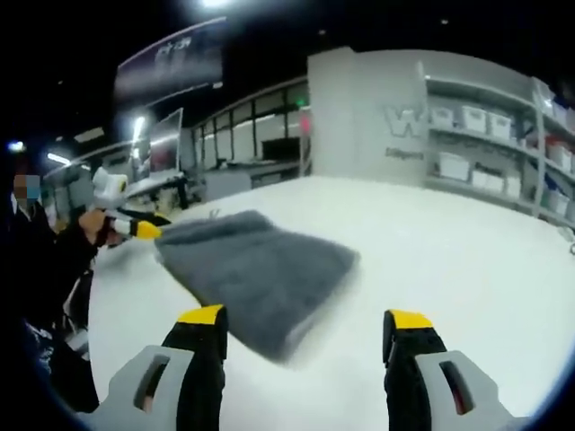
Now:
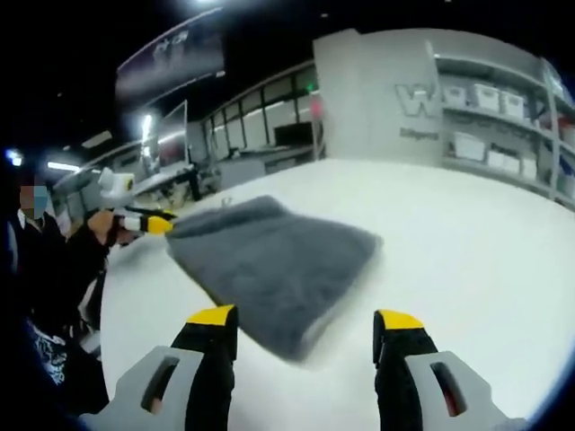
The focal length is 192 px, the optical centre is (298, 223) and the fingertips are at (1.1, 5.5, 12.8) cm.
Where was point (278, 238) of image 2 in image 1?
[264, 251]
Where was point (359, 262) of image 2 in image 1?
[338, 275]
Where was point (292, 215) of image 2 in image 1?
[277, 229]
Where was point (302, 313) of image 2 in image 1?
[285, 318]
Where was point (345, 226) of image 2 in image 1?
[326, 242]
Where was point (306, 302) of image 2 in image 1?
[289, 308]
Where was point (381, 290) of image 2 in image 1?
[357, 301]
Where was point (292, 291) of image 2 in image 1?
[276, 298]
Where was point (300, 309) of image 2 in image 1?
[283, 315]
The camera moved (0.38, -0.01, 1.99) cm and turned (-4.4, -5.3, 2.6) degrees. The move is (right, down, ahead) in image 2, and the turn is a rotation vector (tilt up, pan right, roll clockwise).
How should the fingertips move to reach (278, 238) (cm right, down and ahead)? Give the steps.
In image 1: (264, 251)
Lens distortion: small
Corrected for the turn = (264, 251) rotated by (4.4, 5.3, -2.6) degrees = (283, 237)
Parallax in x = 283 − 278 = 5 px, too small to triangulate
Estimated depth ≈ 25.0 cm
Right of the camera = (x − centre x) × depth ÷ focal length = (278 − 298) × 25.0 ÷ 192 = -2.6 cm
Down from the camera = (y − centre y) × depth ÷ focal length = (238 − 223) × 25.0 ÷ 192 = 2.0 cm
Offset = (right, down, depth) − fingertips = (-2.6, 2.0, 25.0) − (1.1, 5.5, 12.8) = (-3.7, -3.5, 12.2) cm
Between the fingers? no
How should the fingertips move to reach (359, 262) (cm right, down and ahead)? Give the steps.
In image 1: (338, 275)
Lens distortion: small
Corrected for the turn = (338, 275) rotated by (4.4, 5.3, -2.6) degrees = (358, 258)
Parallax in y = 258 − 262 = -4 px, too small to triangulate
Estimated depth ≈ 19.4 cm
Right of the camera ≈ 6.5 cm
Down from the camera ≈ 4.2 cm
Offset = (right, down, depth) − fingertips = (6.5, 4.2, 19.4) − (1.1, 5.5, 12.8) = (5.4, -1.3, 6.6) cm
Between the fingers? no
